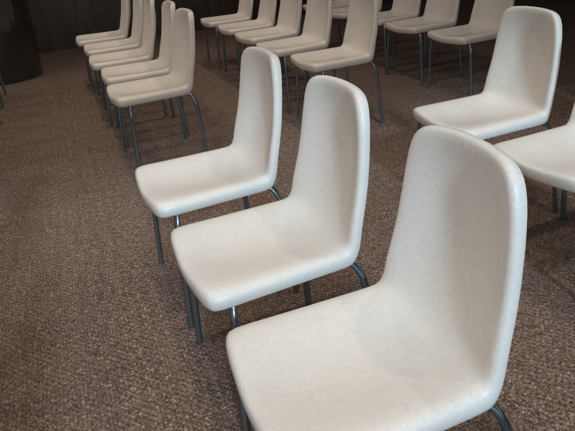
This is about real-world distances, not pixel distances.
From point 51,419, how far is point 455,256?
1.33 m

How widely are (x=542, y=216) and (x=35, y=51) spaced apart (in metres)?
5.62

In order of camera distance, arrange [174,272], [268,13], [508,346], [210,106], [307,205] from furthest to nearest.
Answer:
1. [268,13]
2. [210,106]
3. [174,272]
4. [307,205]
5. [508,346]

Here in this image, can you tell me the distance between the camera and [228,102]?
490cm

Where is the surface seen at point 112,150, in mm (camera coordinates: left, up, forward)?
(1167, 433, 4085)

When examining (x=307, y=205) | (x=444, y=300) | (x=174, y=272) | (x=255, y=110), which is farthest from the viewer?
(x=174, y=272)

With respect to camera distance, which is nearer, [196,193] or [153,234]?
[196,193]

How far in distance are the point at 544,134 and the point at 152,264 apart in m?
1.71

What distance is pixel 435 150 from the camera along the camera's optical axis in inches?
51.8

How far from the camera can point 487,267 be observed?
1.23 meters

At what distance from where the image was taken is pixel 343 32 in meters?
7.34

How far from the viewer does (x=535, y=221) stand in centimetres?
269

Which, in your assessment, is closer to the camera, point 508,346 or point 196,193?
point 508,346

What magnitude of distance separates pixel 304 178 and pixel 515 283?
0.96 m

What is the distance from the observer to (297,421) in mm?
1188

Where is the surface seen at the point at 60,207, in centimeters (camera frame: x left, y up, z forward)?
(121, 5, 334)

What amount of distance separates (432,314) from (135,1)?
15.3 ft

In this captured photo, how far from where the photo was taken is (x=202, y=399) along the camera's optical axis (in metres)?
1.94

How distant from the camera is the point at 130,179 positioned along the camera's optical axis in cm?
360

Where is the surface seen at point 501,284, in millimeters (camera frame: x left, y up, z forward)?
(-400, -128, 1147)

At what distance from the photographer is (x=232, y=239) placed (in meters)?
1.86

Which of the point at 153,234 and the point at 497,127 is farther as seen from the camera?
the point at 153,234

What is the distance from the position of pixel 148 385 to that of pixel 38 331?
0.58 meters
